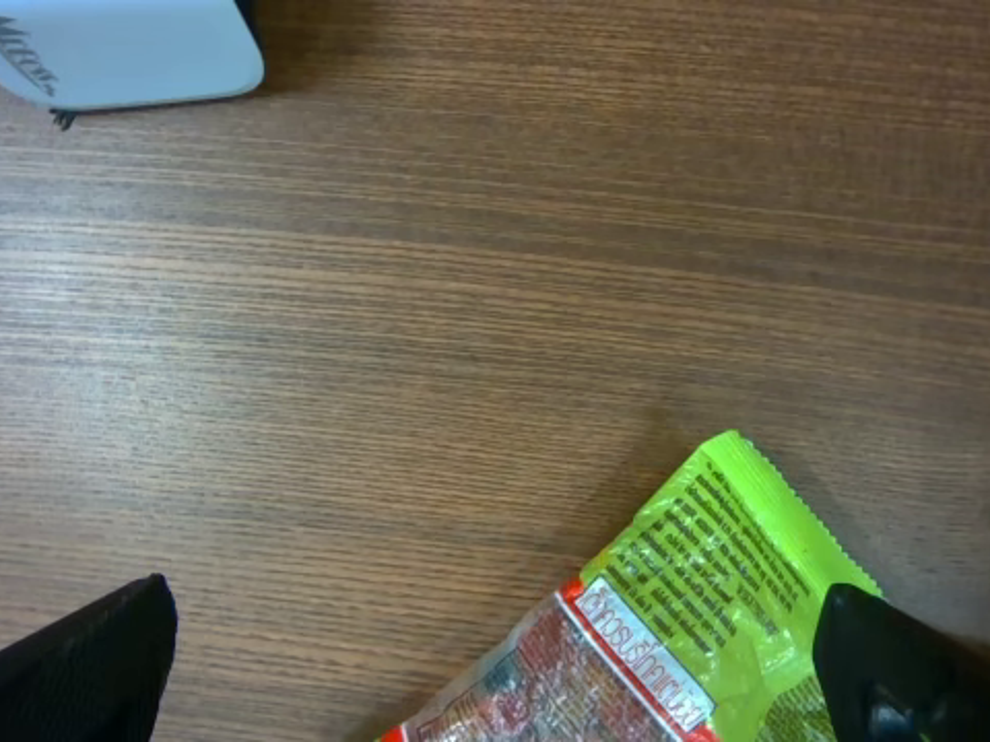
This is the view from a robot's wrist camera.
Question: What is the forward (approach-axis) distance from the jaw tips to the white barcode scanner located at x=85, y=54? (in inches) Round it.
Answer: About 6 in, forward only.

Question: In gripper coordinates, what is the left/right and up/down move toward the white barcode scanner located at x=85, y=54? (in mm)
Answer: It's 131 mm to the left and 75 mm up.

